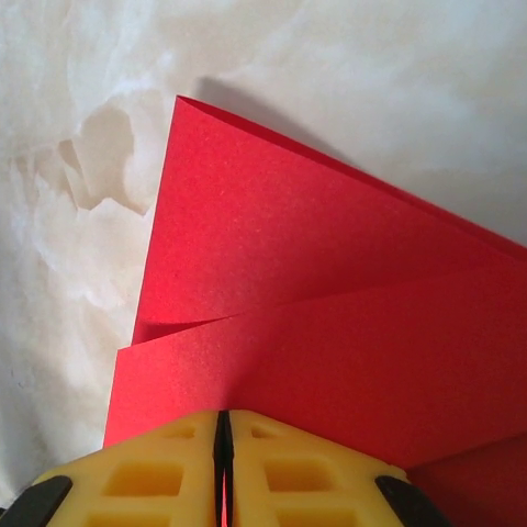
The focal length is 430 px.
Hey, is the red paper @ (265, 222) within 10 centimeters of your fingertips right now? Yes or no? yes
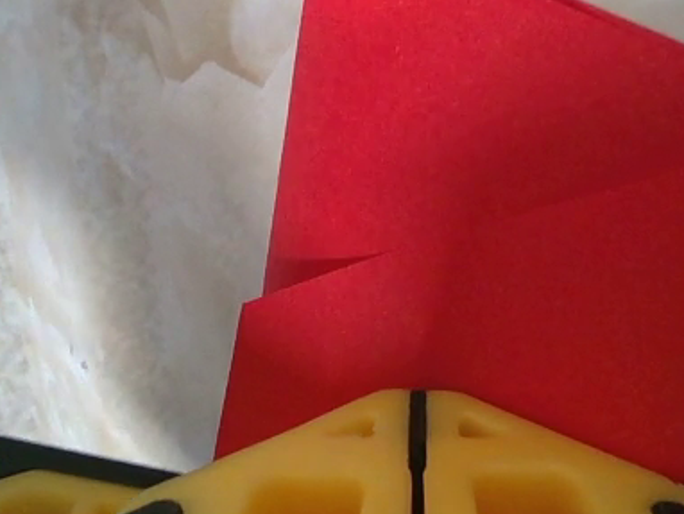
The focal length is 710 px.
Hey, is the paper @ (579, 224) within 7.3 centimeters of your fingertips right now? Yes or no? yes
